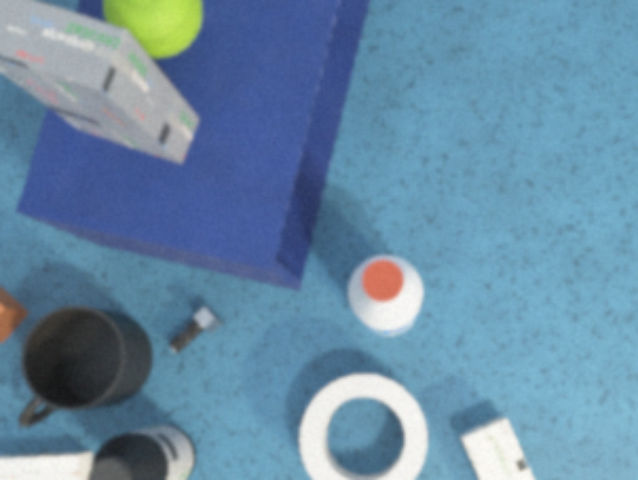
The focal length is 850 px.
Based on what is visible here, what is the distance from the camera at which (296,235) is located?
831 mm

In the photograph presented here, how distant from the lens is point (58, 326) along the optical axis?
31.74 inches

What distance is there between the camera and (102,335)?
2.757 feet

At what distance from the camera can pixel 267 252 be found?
65.3 centimetres

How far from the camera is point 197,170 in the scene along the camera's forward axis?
668 mm

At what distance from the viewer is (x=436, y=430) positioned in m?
0.800
